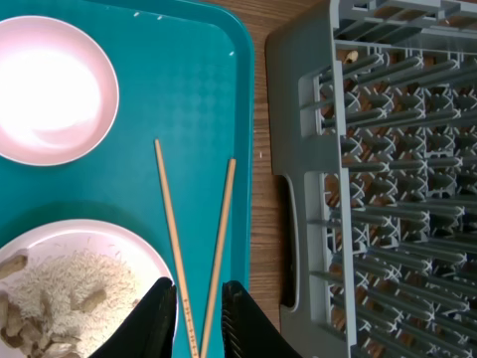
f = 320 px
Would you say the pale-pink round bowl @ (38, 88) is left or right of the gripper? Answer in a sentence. The lateral correction needed for the pale-pink round bowl @ (38, 88) is to the left.
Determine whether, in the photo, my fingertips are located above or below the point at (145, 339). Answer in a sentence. The fingertips appear above the point at (145, 339) in the photo.
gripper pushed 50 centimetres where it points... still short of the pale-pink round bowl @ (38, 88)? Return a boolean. False
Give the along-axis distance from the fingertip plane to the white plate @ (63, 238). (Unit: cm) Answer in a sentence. The remaining forward travel before the fingers are even with the white plate @ (63, 238) is 17.4 centimetres.
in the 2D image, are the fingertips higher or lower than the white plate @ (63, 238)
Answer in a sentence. In the 2D image, the fingertips appear lower than the white plate @ (63, 238).
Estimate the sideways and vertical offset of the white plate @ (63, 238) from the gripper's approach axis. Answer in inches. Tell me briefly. Go 5.0 inches left and 4.3 inches down.
